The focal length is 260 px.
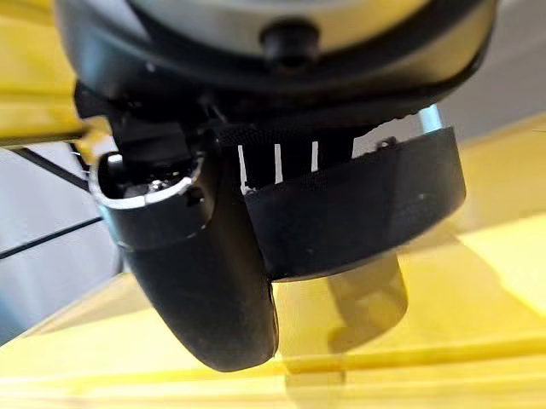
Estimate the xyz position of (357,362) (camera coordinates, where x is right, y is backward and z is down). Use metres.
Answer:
(0.040, -0.122, 0.071)

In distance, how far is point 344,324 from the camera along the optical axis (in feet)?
0.396

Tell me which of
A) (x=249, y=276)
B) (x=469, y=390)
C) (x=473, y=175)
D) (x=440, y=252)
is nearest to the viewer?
(x=249, y=276)

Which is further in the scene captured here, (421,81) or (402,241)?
(402,241)

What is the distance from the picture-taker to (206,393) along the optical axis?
0.130 metres

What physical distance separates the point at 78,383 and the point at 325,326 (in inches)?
7.21

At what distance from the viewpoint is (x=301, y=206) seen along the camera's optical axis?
7.5 cm

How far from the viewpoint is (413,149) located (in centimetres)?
7.5

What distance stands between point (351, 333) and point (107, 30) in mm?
143

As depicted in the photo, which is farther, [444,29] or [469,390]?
[469,390]

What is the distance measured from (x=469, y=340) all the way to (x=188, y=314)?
12.5 centimetres

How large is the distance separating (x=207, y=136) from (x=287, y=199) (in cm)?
2.8

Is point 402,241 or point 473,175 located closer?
point 402,241

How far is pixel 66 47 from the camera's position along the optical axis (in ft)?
0.178

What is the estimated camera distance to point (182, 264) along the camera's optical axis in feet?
0.197

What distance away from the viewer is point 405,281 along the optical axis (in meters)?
0.134

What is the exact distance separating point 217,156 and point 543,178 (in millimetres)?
233

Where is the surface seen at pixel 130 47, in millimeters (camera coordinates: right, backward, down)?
(-26, -48, -31)

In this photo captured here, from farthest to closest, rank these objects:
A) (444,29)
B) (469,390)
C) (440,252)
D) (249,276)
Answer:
(440,252)
(469,390)
(249,276)
(444,29)

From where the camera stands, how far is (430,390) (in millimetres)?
106

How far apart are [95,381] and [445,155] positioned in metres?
0.238

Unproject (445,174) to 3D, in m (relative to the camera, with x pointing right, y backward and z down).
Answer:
(0.053, -0.079, -0.012)

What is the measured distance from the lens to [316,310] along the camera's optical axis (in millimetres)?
144
